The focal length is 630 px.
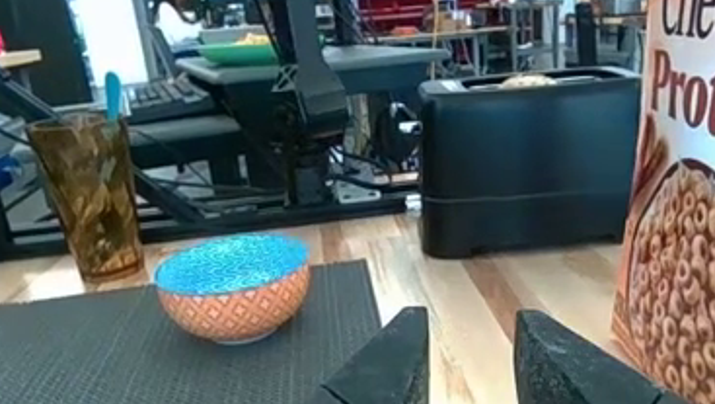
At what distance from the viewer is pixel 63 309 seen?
62.2 centimetres

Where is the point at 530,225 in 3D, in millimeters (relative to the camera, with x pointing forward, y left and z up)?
(612, -173, -23)

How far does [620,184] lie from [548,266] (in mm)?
107

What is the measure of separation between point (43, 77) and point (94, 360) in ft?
13.995

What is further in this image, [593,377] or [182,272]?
[182,272]

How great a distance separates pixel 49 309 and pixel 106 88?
23.0 cm

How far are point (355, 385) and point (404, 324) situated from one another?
0.021 meters

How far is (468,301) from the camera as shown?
53.7cm

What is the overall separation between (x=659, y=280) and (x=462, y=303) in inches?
8.10

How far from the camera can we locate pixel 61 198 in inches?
25.44

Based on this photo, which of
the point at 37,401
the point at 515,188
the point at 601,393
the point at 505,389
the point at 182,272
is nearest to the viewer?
the point at 601,393

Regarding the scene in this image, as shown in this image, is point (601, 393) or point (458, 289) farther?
point (458, 289)

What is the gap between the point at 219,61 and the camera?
137.2 cm

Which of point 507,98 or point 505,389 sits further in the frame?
point 507,98

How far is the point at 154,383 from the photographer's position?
18.35 inches

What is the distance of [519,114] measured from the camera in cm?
58.5

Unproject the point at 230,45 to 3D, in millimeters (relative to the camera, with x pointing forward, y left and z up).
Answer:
(1351, 259, 323)

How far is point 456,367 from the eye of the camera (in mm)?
440

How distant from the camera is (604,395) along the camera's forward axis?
7.0cm

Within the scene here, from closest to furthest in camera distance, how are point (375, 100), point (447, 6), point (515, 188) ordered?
1. point (515, 188)
2. point (375, 100)
3. point (447, 6)

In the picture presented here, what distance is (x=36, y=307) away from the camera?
2.084 ft

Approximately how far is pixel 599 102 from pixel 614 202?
9.9 cm

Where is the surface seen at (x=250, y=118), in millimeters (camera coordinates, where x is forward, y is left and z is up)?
(1220, 198, 157)
